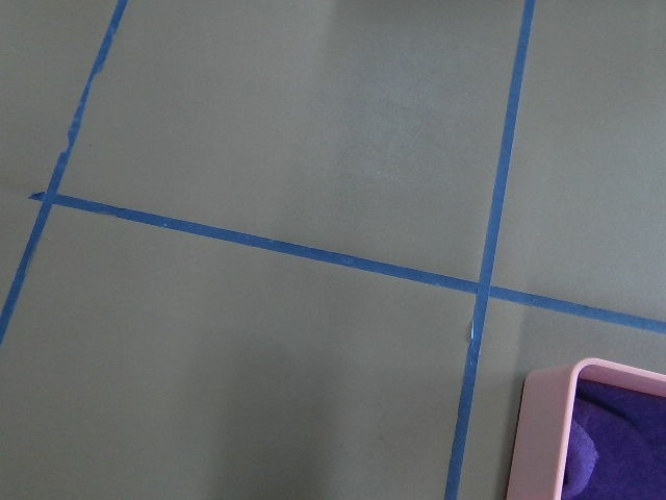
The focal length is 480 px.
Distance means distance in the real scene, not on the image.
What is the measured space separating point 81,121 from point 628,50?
1.745 feet

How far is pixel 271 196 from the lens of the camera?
0.439 meters

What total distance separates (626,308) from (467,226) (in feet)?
0.497

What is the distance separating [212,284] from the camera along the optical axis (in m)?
0.421

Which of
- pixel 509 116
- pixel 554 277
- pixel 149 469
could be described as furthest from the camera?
pixel 509 116

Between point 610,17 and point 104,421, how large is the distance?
0.600 metres

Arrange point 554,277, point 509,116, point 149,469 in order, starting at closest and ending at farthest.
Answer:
point 149,469, point 554,277, point 509,116

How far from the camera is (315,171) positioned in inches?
17.48

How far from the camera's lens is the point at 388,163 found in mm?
445

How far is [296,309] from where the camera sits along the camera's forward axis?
41.6cm

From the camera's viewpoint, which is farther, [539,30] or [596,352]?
[539,30]

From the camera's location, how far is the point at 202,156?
0.449m

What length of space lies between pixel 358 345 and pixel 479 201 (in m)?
0.169

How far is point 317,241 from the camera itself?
430 millimetres

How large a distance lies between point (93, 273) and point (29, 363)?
9.1 cm

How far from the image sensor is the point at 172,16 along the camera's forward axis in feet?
1.580

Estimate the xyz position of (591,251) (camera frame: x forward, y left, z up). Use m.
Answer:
(0.425, -0.227, -0.003)

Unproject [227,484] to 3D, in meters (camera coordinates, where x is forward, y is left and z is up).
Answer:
(0.387, 0.086, -0.190)

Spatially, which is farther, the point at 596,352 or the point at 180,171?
the point at 180,171

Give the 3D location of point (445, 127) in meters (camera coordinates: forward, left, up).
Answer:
(0.452, -0.105, 0.113)

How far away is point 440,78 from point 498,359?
0.872ft

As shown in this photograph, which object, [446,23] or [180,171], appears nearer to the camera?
[180,171]

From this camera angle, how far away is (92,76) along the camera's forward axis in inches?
18.44
